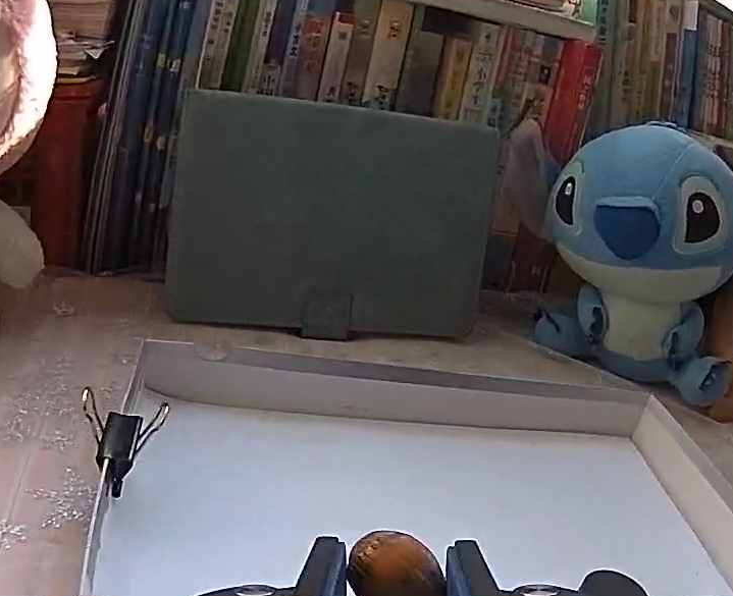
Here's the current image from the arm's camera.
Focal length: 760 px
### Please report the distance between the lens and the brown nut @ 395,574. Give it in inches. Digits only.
5.7

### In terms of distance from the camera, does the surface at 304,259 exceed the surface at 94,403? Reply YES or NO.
YES

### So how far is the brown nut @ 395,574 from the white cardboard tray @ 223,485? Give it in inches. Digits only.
8.0

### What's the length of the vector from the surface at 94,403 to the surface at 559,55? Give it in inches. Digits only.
17.0

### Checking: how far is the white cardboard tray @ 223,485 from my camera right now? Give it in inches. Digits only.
13.1

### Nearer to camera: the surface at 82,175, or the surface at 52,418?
surface at 52,418

